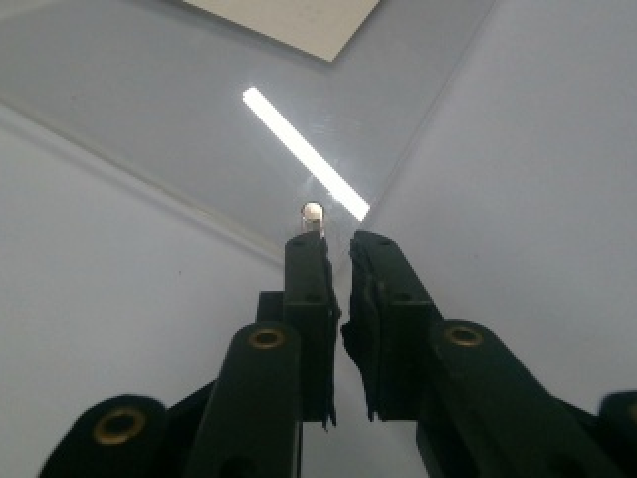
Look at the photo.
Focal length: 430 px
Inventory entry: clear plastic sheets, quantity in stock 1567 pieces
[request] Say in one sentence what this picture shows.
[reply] A black two-fingered gripper reaches toward a small shiny object near the corner of a clear sheet on a pale surface.
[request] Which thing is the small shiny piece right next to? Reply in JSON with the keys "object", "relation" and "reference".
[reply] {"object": "small shiny piece", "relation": "next to", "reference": "tip of the left gripper finger"}
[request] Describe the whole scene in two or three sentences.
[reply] Two dark gripper fingers with brass-coloured rings at their joints extend up from the bottom of the view. Ahead of them is a see-through sheet on a plain, pale surface, with a bright white streak across it and a small shiny piece close to the left fingertip. Part of a flat beige piece shows at the top.
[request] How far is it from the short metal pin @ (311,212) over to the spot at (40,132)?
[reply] I get 12 cm.
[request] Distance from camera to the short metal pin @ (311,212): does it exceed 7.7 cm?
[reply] yes
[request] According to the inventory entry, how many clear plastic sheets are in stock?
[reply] The entry lists 1567 pieces in stock.
